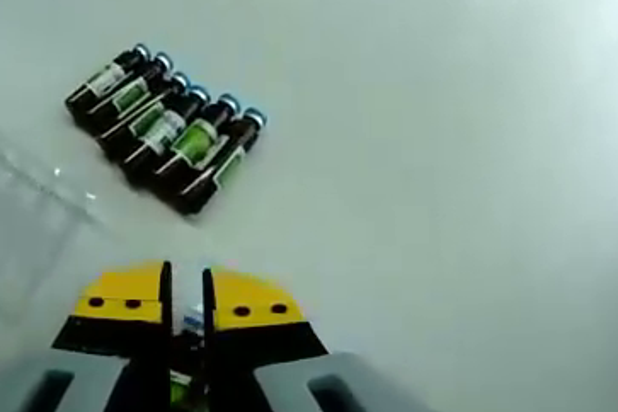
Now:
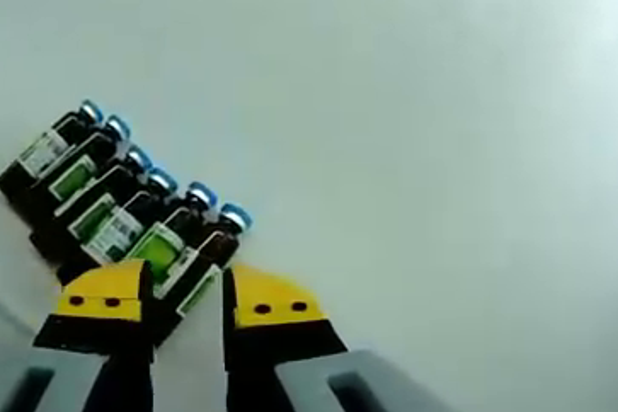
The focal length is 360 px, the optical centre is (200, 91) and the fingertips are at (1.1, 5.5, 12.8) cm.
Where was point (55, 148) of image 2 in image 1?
[115, 75]
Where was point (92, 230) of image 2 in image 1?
[148, 127]
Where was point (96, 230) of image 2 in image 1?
[151, 126]
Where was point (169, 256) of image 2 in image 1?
[206, 142]
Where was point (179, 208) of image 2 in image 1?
[213, 111]
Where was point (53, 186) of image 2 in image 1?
[115, 100]
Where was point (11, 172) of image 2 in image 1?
[78, 94]
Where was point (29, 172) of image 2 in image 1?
[95, 92]
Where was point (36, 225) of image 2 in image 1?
[101, 131]
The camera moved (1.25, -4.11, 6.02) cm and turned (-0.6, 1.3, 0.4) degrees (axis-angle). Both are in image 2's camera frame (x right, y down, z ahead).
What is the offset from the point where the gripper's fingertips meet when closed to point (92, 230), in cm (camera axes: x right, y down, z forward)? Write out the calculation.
In image 1: (148, 127)
Lens distortion: too large to triangulate
Estimated depth ≈ 14.3 cm
Right of the camera ≈ -4.7 cm
Down from the camera ≈ 6.1 cm
Offset = (right, down, depth) - fingertips = (-4.7, 6.1, 14.3) - (1.1, 5.5, 12.8) = (-5.8, 0.6, 1.5) cm
Between the fingers? no
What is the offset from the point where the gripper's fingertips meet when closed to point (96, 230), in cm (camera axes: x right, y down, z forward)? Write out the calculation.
In image 1: (151, 126)
Lens distortion: too large to triangulate
Estimated depth ≈ 14.3 cm
Right of the camera ≈ -4.5 cm
Down from the camera ≈ 6.0 cm
Offset = (right, down, depth) - fingertips = (-4.5, 6.0, 14.3) - (1.1, 5.5, 12.8) = (-5.6, 0.5, 1.5) cm
Between the fingers? no
